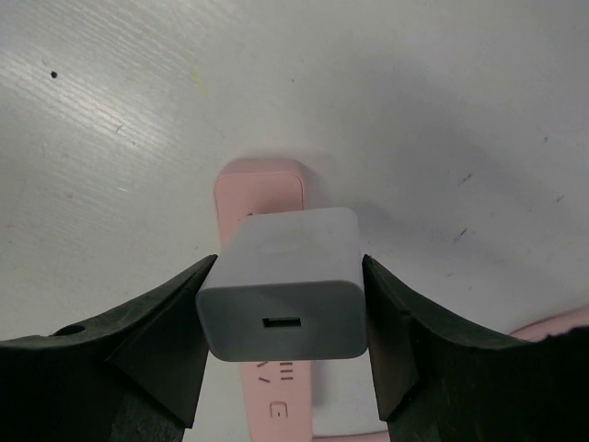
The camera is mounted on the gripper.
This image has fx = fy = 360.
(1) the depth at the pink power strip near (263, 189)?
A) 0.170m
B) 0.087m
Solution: A) 0.170m
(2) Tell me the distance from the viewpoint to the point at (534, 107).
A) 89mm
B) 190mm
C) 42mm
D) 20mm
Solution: B) 190mm
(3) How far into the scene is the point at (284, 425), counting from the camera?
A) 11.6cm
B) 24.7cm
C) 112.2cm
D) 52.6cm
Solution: B) 24.7cm
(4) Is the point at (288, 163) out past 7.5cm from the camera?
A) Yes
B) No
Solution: A) Yes
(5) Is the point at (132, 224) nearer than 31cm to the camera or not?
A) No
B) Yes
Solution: B) Yes
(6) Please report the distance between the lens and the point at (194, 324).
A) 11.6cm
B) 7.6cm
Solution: A) 11.6cm
